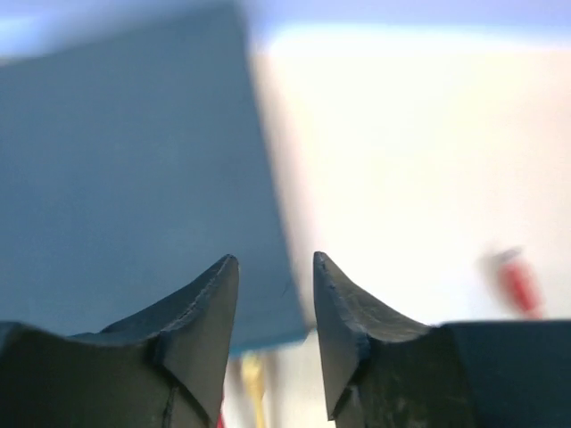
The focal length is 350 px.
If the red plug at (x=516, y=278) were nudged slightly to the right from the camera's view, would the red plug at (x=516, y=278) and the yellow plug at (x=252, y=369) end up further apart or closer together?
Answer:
Further apart
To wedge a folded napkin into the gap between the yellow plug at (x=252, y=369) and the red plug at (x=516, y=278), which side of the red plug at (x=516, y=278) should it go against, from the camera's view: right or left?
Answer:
Left
